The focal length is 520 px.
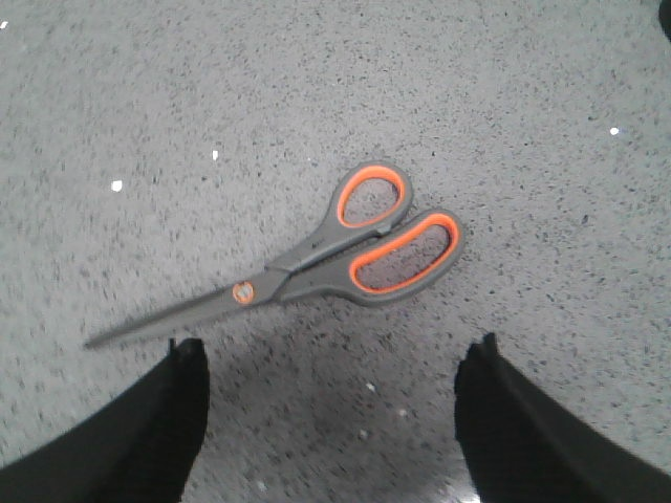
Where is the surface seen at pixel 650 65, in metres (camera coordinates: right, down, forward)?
(0.202, -0.106, 0.335)

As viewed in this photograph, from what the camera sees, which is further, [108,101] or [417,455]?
[108,101]

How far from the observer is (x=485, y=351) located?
109mm

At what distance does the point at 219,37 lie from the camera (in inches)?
13.43

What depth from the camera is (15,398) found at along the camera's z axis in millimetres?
249

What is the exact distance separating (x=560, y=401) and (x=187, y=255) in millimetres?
203

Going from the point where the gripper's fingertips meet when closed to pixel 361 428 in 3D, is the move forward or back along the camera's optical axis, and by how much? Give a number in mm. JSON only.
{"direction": "forward", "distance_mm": 129}

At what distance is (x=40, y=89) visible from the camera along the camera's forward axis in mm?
322

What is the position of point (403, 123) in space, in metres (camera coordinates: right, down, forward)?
(0.041, -0.066, 0.315)

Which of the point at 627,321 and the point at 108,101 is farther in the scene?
the point at 108,101

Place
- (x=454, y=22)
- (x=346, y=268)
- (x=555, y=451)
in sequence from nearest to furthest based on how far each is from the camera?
(x=555, y=451), (x=346, y=268), (x=454, y=22)

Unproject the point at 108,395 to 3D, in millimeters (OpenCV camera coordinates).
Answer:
(-109, 79, 250)

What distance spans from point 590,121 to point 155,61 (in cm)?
27.3

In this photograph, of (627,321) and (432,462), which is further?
(627,321)

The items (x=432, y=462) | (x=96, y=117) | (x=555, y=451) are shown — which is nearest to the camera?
(x=555, y=451)

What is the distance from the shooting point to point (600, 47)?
340 millimetres

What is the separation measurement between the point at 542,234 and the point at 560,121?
0.08 m

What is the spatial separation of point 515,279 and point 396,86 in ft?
0.46

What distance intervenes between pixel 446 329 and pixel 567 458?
0.639 ft

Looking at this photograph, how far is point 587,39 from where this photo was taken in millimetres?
343

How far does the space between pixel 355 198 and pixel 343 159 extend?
2.6 cm

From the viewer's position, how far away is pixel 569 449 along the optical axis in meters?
0.07

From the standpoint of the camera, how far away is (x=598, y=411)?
0.25 metres

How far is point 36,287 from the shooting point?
0.27 meters

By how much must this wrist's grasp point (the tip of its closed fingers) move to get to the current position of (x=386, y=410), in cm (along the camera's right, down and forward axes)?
(2.4, 5.3, 13.2)

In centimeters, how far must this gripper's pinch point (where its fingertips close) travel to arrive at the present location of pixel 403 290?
14.9

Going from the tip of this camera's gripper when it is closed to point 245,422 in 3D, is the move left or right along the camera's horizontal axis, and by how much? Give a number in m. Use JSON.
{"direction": "left", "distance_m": 0.042}
